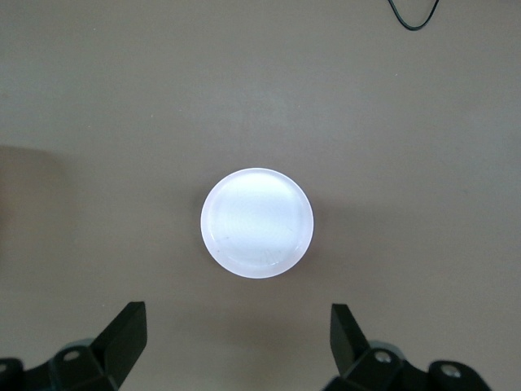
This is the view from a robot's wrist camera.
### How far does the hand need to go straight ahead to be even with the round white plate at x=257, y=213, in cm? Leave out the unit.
36.4

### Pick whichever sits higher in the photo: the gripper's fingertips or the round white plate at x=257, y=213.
the round white plate at x=257, y=213

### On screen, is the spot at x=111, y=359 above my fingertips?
no

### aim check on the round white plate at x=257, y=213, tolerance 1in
yes

